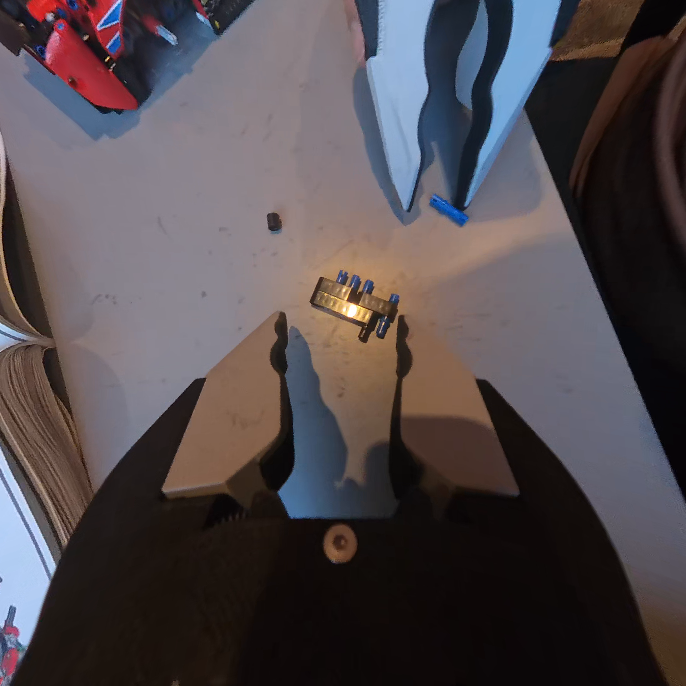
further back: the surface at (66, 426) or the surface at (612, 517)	the surface at (66, 426)
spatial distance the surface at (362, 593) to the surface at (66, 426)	0.21 m
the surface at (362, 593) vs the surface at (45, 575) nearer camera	the surface at (362, 593)
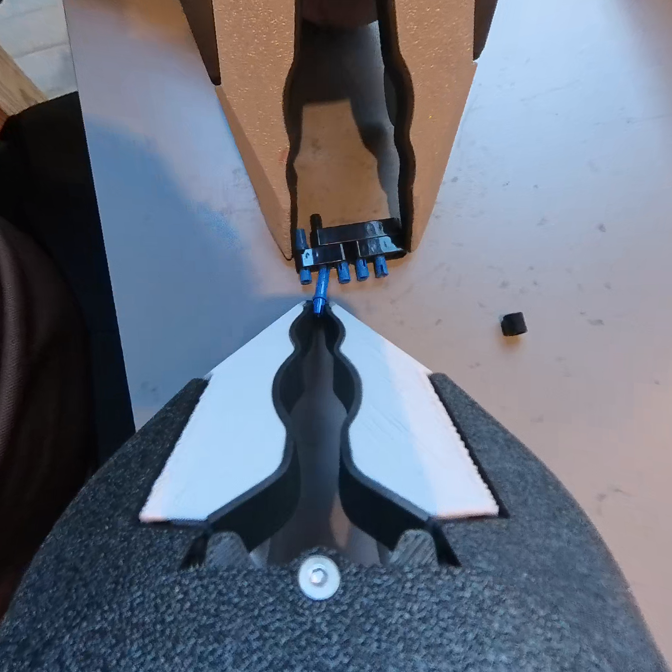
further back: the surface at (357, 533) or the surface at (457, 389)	the surface at (357, 533)
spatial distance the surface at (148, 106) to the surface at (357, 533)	0.22 m
